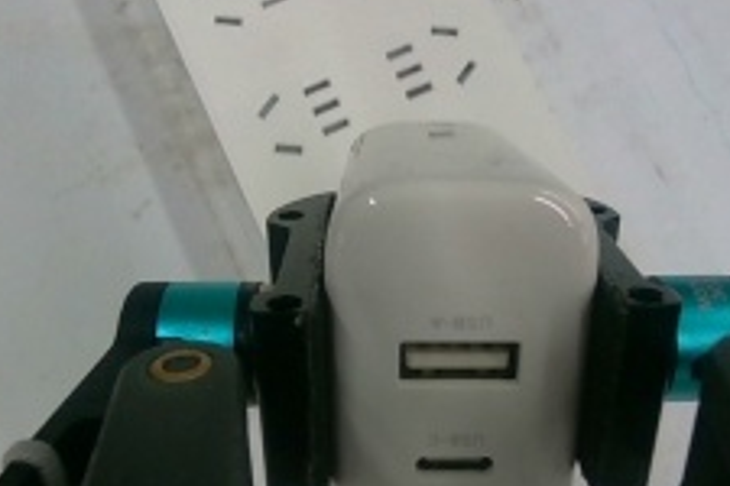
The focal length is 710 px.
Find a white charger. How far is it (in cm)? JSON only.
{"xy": [462, 234], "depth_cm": 8.6}
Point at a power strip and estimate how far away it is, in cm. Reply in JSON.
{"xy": [339, 30], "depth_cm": 19.8}
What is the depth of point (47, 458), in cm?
7.1
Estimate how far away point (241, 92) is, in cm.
19.4
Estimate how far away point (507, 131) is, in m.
0.193
